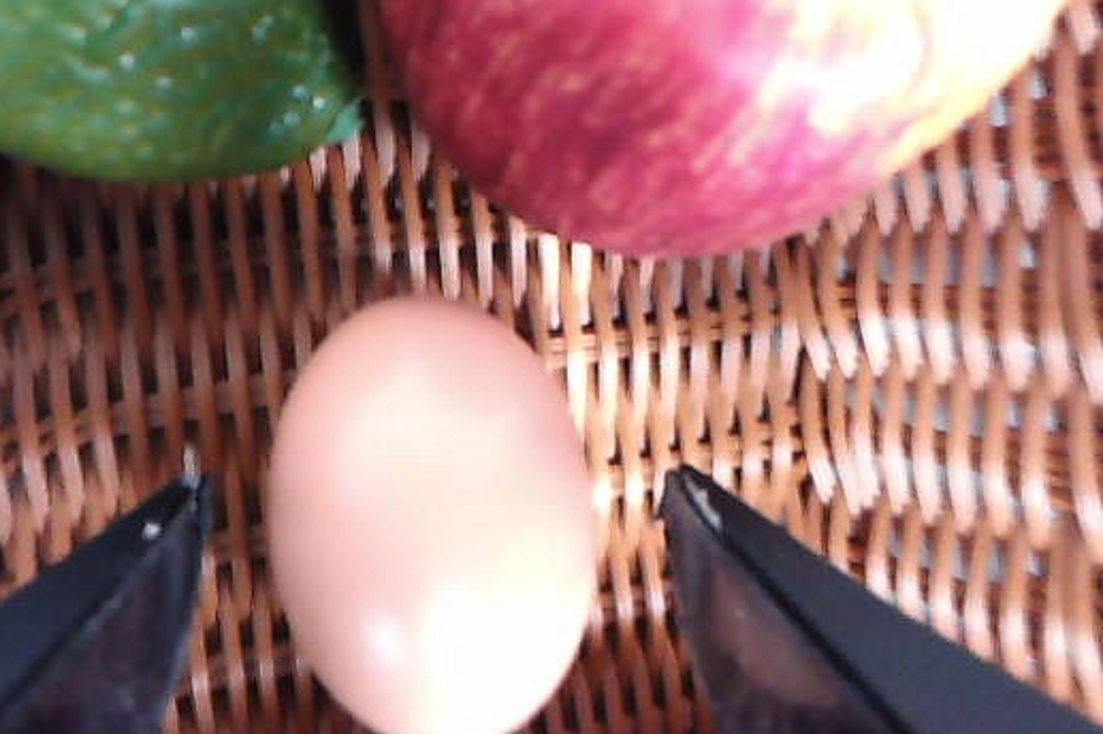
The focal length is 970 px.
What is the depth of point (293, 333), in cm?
14.9
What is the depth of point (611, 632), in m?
0.16
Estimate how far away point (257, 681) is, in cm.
15.6
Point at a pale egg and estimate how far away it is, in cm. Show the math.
Pixel: (432, 511)
Opposite edges: (269, 524), (596, 524)
Apparent size = 596 - 269 = 327 px
Real size: about 4.2 cm
Distance = focal length * real size / apparent size = 970 * 4.2 / 327 = 12.5 cm
